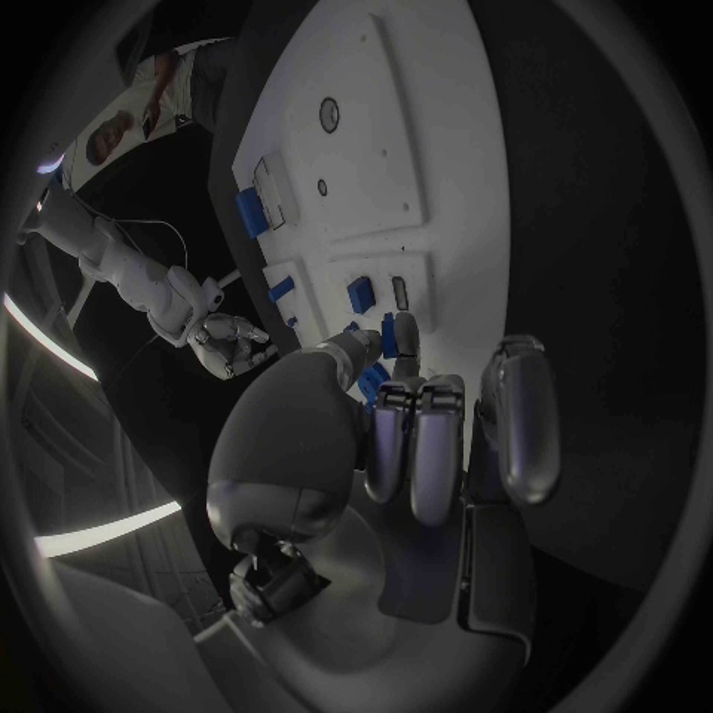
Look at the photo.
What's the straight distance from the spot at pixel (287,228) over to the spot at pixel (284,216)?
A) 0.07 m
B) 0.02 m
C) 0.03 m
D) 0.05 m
D
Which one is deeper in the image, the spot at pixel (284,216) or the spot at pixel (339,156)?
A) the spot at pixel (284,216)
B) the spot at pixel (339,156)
A
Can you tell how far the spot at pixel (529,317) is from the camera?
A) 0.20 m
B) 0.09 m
B
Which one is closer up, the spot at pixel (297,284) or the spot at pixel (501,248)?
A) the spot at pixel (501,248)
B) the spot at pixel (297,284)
A
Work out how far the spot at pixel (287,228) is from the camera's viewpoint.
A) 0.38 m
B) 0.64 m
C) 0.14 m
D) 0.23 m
D
